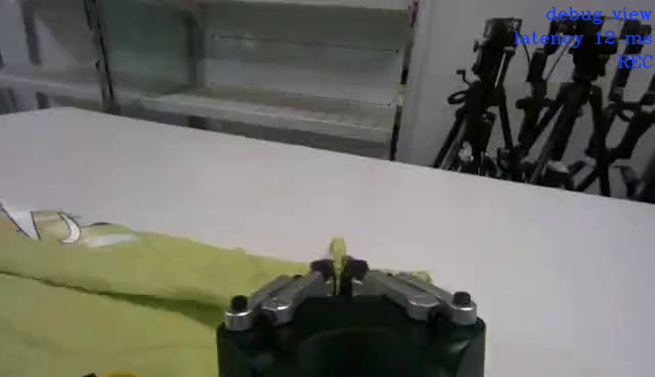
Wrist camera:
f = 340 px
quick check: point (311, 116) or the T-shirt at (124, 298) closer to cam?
I'd say the T-shirt at (124, 298).
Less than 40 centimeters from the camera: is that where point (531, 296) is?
yes
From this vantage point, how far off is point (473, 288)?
Somewhere near 29.1 centimeters.
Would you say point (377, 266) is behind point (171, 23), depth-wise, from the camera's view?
no
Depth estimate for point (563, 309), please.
27.3 centimeters, roughly.
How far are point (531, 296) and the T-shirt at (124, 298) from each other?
It comes to 32.8 centimeters.
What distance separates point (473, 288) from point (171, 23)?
About 147.4 centimeters.
